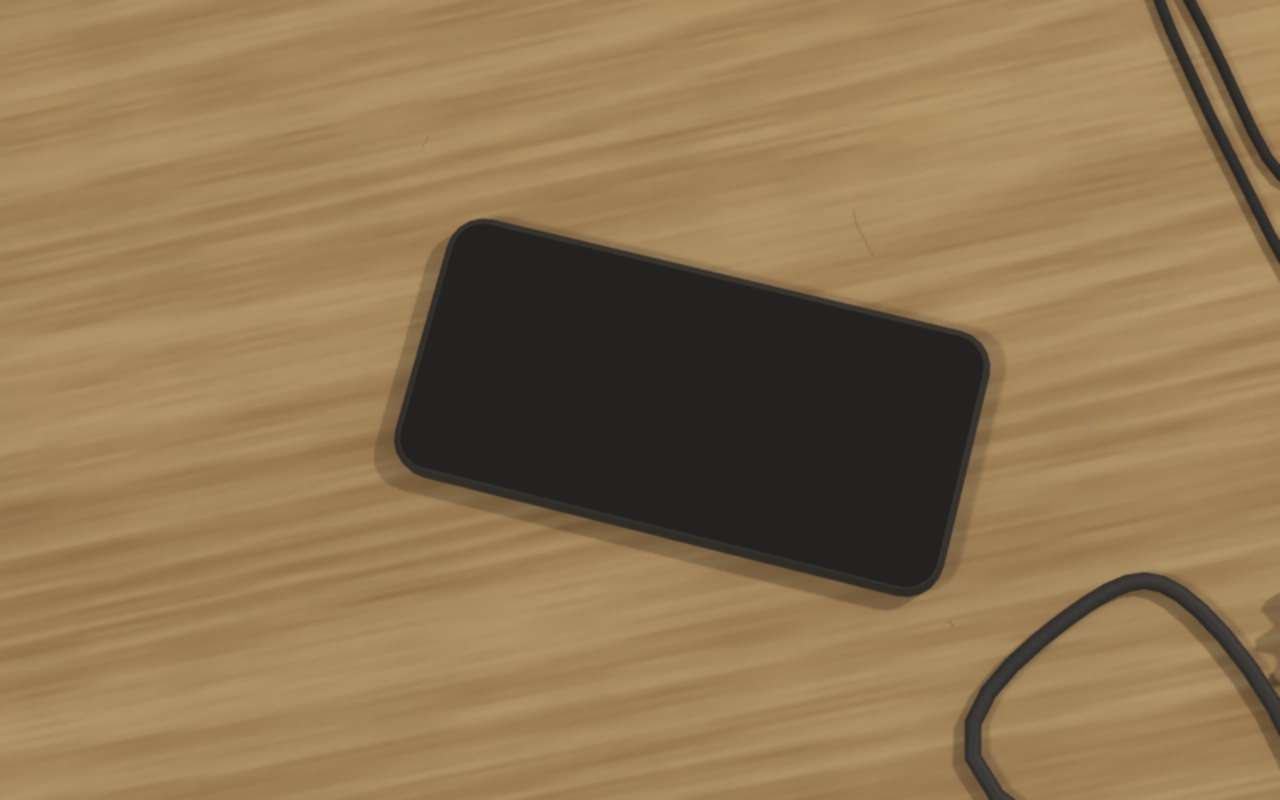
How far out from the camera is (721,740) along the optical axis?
0.655 metres

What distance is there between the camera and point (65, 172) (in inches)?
27.49

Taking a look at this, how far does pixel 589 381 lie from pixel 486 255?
0.047 metres

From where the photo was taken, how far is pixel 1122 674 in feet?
2.139

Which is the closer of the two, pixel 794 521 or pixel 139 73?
pixel 794 521

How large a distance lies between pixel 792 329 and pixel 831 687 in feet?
0.326

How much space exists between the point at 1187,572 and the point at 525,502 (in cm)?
18.3

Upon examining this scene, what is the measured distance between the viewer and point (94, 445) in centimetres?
68.2

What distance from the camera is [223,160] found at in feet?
2.283

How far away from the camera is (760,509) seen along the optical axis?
2.160 ft

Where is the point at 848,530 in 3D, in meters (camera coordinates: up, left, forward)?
(-0.036, -0.057, 0.656)

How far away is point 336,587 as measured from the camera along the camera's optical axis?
0.670 meters

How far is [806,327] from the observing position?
667 millimetres

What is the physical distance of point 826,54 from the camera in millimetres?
690

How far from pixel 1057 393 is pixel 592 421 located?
0.130 metres

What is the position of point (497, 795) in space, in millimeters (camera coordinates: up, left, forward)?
(-108, 39, 656)

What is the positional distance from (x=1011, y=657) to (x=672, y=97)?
186 mm

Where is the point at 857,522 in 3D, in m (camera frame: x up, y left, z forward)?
(-0.034, -0.060, 0.656)

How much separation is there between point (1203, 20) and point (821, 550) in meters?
0.188
